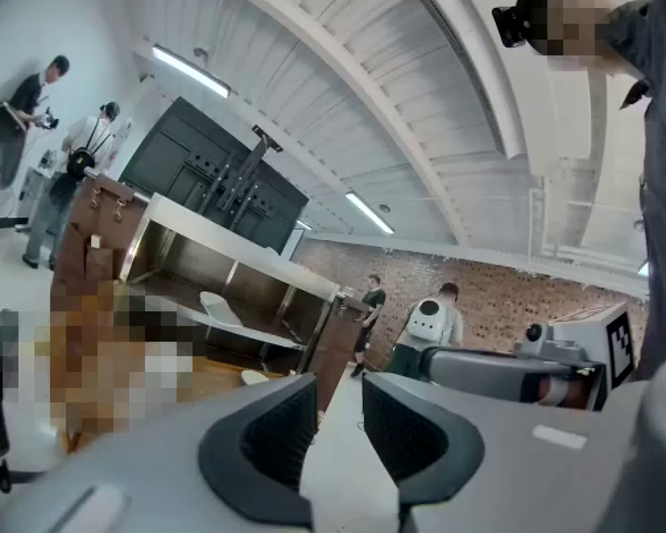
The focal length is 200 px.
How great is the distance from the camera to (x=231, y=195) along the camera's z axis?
115.9 centimetres

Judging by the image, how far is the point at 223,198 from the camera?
113.5cm

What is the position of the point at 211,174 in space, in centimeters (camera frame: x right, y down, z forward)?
(-72.3, -55.4, 104.7)

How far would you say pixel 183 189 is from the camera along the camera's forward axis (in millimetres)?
1016

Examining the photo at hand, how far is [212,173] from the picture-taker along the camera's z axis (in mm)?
1052

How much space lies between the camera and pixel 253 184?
3.993 ft

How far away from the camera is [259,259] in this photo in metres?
0.679

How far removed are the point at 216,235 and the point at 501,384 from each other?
28.48 inches

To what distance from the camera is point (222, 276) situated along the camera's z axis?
1.012 m

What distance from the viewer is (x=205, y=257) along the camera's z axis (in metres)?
0.960

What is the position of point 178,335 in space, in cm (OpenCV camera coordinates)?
(-85.0, 36.5, 90.5)

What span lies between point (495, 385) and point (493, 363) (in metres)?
0.013

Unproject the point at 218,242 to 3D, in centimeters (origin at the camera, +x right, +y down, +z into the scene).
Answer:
(-37.5, -8.3, 60.5)

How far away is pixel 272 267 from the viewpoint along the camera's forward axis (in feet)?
2.318
